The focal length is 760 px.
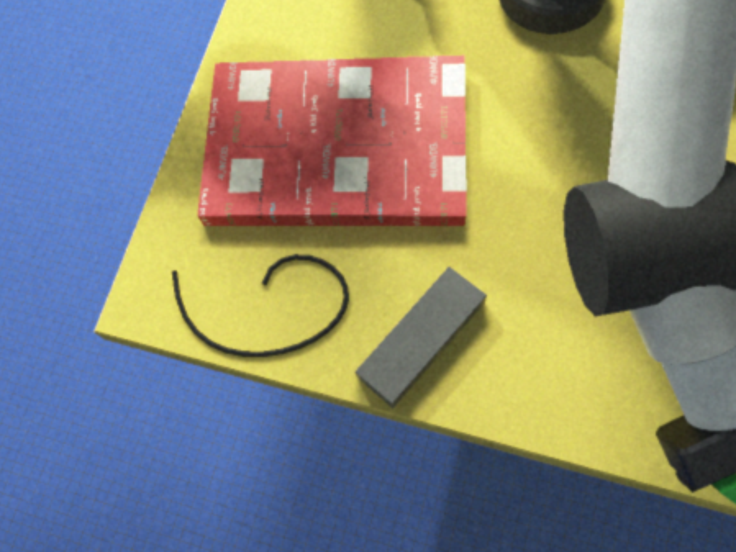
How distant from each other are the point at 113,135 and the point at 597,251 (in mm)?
1298

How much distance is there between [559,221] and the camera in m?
0.699

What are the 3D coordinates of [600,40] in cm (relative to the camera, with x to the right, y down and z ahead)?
(22.6, -23.0, 76.2)

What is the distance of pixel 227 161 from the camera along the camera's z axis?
71.6cm

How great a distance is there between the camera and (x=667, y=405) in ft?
2.093

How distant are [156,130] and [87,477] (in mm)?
694

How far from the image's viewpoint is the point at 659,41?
41.8 cm

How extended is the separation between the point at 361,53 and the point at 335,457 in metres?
0.741

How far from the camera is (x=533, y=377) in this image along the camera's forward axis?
65.2 cm

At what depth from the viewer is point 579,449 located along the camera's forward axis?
0.630m

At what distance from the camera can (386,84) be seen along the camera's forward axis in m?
0.734

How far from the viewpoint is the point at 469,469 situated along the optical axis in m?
1.267

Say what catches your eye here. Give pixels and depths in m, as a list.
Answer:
- block (420, 336): 0.646 m

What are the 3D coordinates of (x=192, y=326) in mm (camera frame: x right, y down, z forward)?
(-159, 46, 680)
